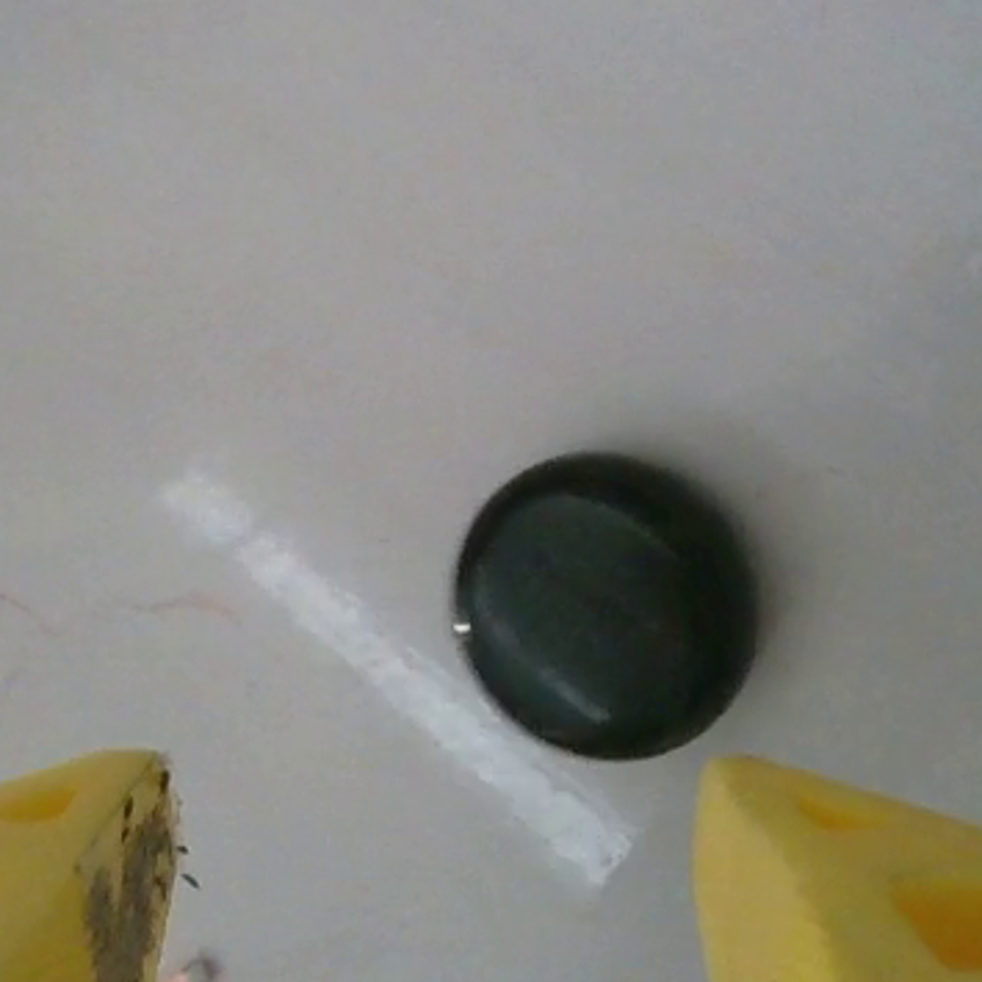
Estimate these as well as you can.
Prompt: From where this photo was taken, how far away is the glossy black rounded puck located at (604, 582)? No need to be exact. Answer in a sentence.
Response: The distance between the lens and the glossy black rounded puck located at (604, 582) is 16 cm.

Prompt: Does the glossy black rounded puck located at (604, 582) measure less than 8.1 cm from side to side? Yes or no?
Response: yes

